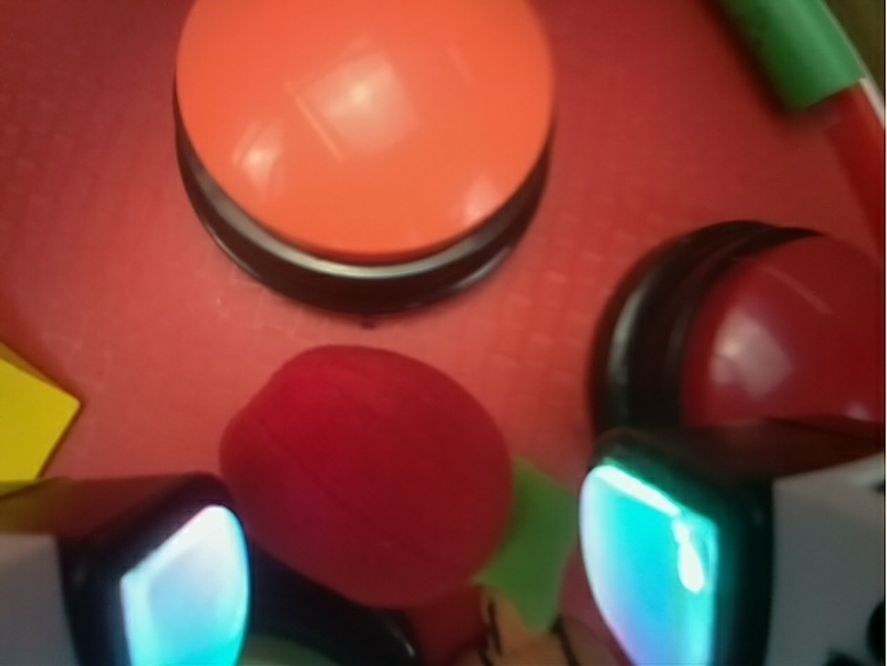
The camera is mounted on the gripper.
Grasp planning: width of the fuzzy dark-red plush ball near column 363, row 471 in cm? 5.0
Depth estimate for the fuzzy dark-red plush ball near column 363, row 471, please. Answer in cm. 7.2
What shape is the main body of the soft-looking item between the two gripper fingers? It is a rounded, slightly elongated shape, a bit like an egg.
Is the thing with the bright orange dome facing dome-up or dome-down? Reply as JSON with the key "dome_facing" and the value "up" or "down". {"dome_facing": "up"}
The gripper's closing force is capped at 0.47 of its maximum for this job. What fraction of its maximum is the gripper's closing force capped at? 0.47 of maximum
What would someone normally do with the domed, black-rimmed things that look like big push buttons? They are normally pressed by hand to set something off, such as a sound or a light.
